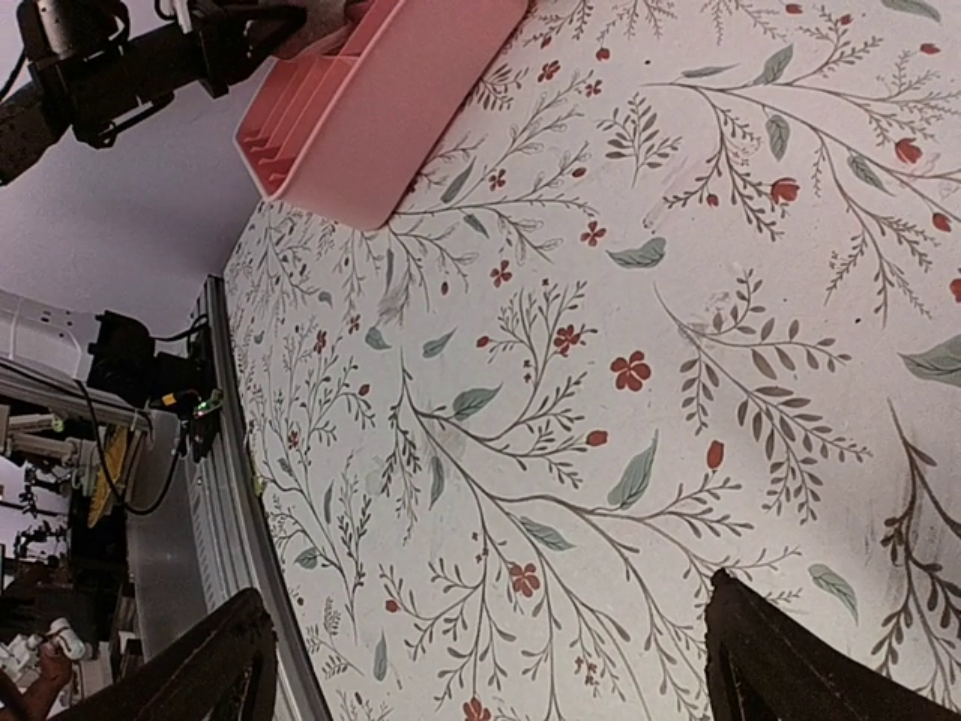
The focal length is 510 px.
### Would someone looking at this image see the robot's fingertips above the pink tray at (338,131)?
no

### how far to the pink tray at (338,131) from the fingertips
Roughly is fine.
roughly 290mm

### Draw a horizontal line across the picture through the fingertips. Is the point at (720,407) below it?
no

